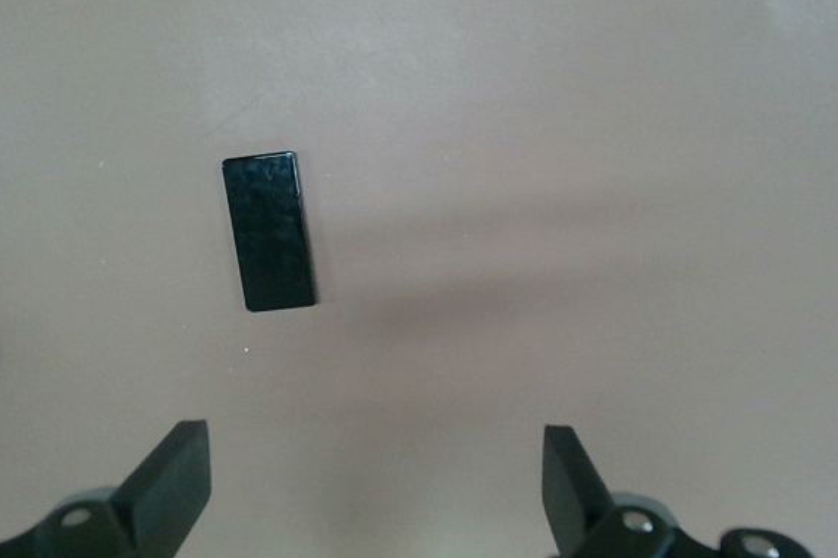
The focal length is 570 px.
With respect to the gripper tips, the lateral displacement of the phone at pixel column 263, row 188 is 14 cm left.
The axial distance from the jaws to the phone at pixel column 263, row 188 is 41 cm.
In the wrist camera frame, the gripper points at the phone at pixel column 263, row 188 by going up.
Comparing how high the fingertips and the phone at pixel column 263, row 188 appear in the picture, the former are lower.
